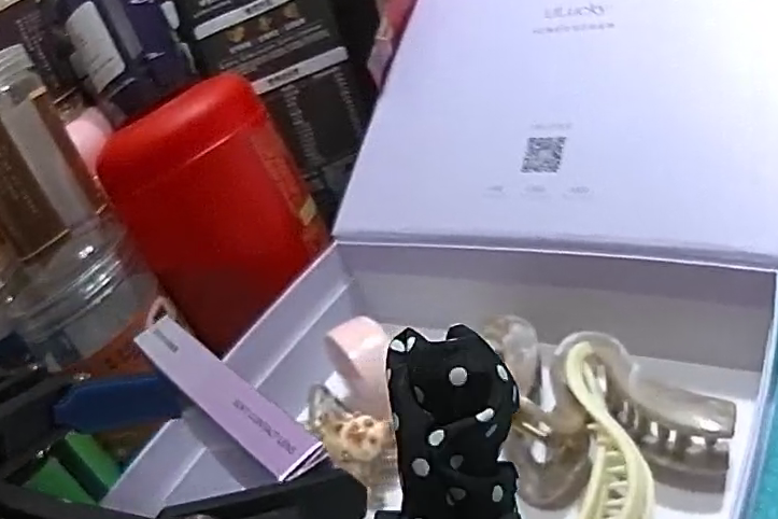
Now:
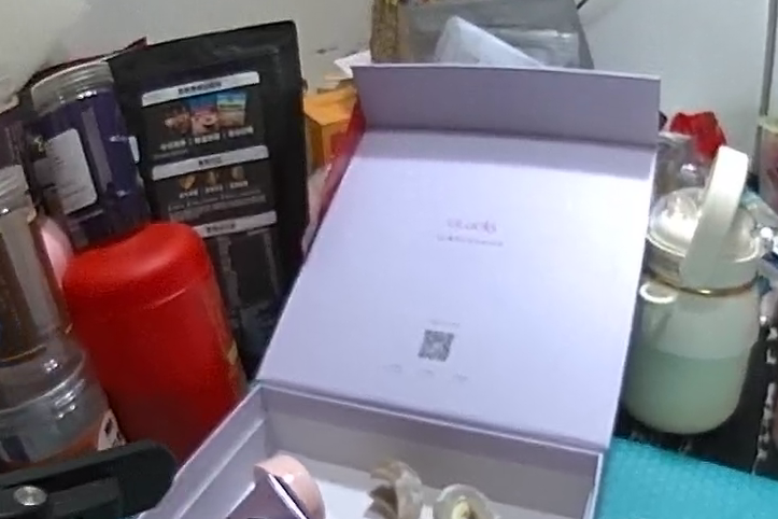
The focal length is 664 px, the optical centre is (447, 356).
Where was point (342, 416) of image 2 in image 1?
[437, 262]
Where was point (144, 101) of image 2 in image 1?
out of view
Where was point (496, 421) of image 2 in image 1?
[630, 238]
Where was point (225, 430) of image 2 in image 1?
[293, 296]
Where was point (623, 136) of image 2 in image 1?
out of view
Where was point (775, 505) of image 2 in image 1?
out of view
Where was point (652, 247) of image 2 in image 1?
out of view
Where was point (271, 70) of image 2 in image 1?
out of view
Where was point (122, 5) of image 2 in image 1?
out of view
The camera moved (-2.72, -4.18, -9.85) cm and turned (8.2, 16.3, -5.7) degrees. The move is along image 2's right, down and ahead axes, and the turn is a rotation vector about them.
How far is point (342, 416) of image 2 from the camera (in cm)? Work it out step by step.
Match in image 1: (437, 262)
Lens distortion: small
With the camera's turn undone = (437, 262) rotated by (-8.2, -16.3, 5.7) degrees = (248, 346)
Shift in x = 248 − 342 = -94 px
Pixels from centre = 248 − 447 = -199 px
Depth = (focal length × move right − pixels from centre × move ahead) ÷ shift = (664 × (-2.72) − (-199) × (-9.85)) ÷ (-94) = (-1806.08 − 1960.15) ÷ (-94) = -3766.23 ÷ (-94) = 40.1 cm
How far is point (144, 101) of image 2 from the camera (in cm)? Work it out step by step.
Match in image 1: out of view, so can't triangulate
Depth by eye ≈ 41.4 cm
